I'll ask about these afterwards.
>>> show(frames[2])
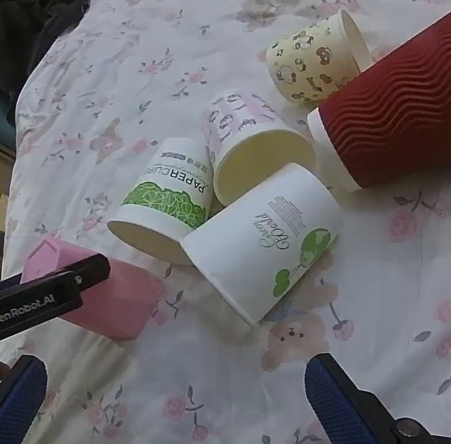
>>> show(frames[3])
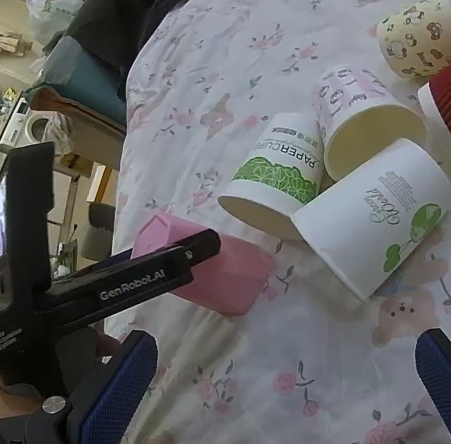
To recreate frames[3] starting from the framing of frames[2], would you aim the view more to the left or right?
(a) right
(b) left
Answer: b
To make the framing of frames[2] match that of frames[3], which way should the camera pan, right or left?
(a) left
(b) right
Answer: a
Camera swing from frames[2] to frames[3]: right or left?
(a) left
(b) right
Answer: a
